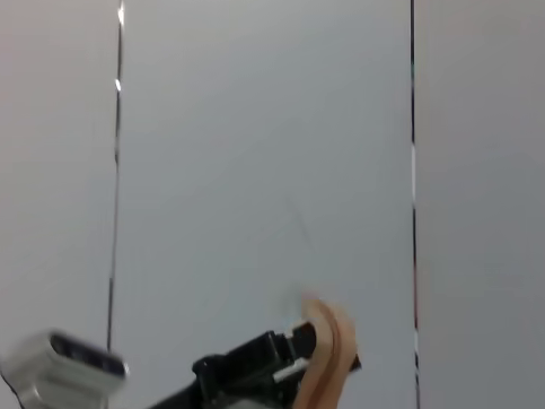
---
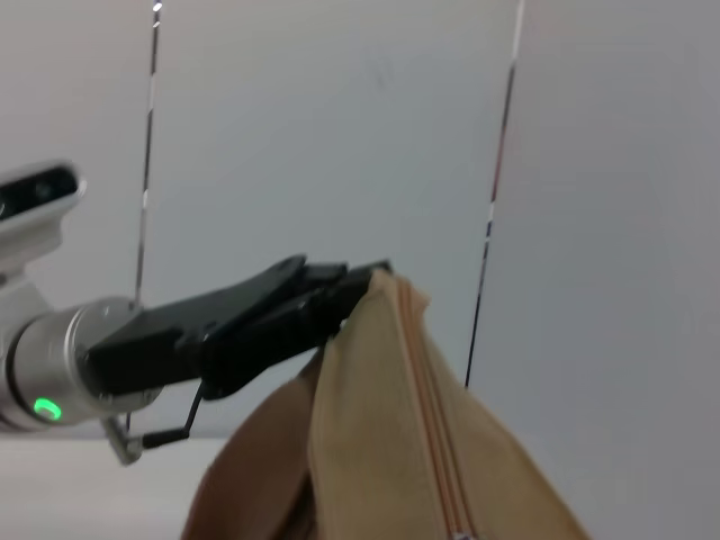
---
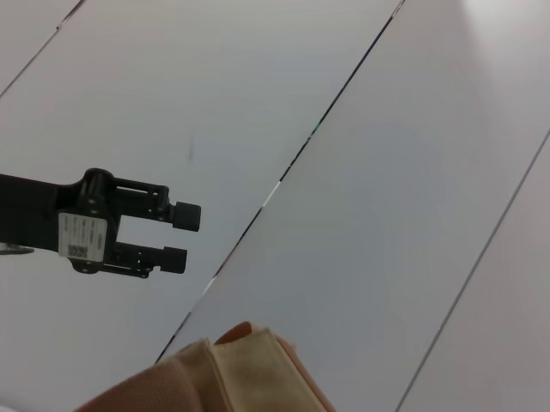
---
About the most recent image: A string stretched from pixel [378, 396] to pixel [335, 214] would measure 274 millimetres.
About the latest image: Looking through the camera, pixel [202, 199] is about 814 millimetres away.
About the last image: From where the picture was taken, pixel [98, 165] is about 715 millimetres away.
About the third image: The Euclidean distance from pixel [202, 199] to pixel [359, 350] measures 327 millimetres.
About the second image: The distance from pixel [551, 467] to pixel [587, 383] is 117 millimetres.
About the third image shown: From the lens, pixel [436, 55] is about 845 millimetres away.
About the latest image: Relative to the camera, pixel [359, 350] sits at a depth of 701 millimetres.
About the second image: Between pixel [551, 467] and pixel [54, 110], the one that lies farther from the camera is pixel [551, 467].
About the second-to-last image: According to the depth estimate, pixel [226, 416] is 781 millimetres from the camera.
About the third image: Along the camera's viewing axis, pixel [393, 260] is 726 millimetres out.
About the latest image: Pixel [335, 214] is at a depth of 809 millimetres.
